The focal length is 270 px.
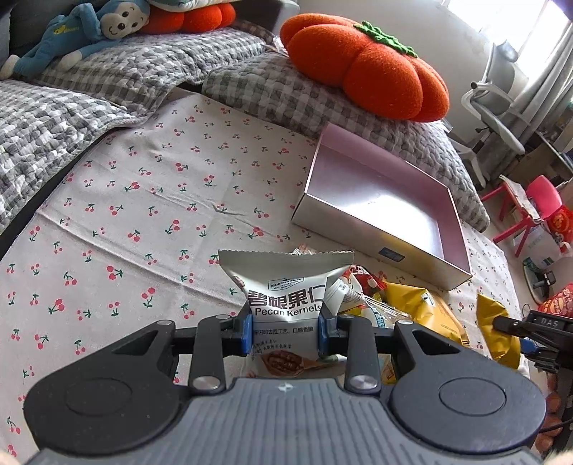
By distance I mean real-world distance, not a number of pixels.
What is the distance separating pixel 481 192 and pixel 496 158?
39.9 cm

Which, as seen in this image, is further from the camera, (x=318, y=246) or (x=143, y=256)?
(x=318, y=246)

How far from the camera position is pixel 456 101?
61.92 inches

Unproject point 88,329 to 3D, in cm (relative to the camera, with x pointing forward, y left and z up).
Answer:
(16.0, 15.3, -6.8)

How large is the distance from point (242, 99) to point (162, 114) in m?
0.13

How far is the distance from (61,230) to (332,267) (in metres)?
0.25

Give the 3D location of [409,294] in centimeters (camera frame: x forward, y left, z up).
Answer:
(21.7, -11.3, -4.6)

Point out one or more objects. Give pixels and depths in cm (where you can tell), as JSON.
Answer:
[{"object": "grey checked pillow", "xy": [286, 89], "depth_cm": 36.6}, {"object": "orange pumpkin cushion", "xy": [365, 68], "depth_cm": 31.6}, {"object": "cherry-print cloth", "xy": [150, 200], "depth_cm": 24.8}, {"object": "blue monkey toy", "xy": [82, 32]}]

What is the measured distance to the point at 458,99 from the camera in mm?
1548

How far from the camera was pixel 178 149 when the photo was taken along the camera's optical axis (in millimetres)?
303

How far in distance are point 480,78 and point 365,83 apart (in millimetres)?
2031

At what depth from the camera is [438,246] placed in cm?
35.2

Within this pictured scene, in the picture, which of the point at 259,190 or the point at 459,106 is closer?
the point at 259,190

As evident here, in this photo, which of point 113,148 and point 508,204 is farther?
point 508,204

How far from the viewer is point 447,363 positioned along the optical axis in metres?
0.06

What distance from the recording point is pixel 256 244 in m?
0.26

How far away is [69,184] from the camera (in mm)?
214

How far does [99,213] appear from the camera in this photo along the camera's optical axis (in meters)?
0.22
